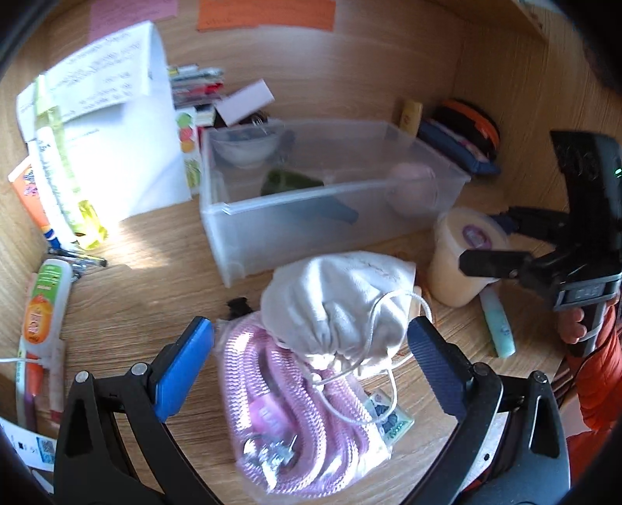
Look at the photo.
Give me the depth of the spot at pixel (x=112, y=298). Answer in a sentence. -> Measured from the camera, the spot at pixel (x=112, y=298) is 16.0 cm away.
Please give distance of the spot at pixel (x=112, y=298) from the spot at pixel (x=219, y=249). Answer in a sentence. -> The vector from the spot at pixel (x=112, y=298) to the spot at pixel (x=219, y=249) has a length of 12.8 cm.
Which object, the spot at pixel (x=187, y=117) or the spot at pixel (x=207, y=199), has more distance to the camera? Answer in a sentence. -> Checking the spot at pixel (x=187, y=117) against the spot at pixel (x=207, y=199), the farther from the camera turns out to be the spot at pixel (x=187, y=117).
